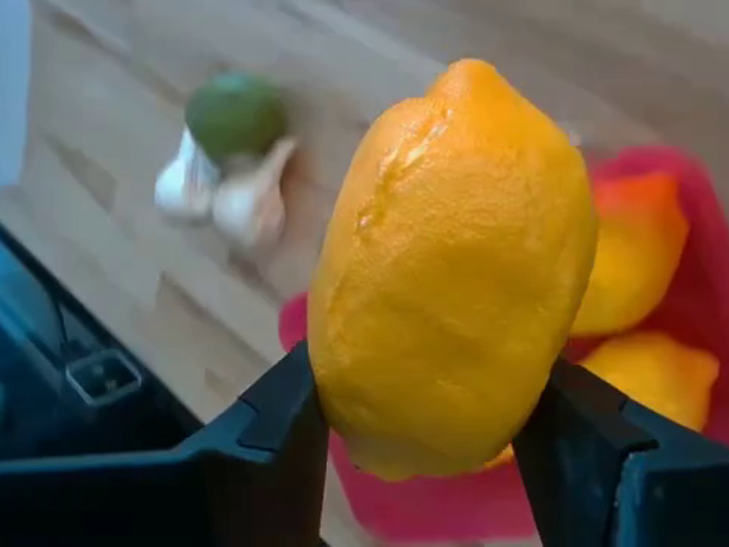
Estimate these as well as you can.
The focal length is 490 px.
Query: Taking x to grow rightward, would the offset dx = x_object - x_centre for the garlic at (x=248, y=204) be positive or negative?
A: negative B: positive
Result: A
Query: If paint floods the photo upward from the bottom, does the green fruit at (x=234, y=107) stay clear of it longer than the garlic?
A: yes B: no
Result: A
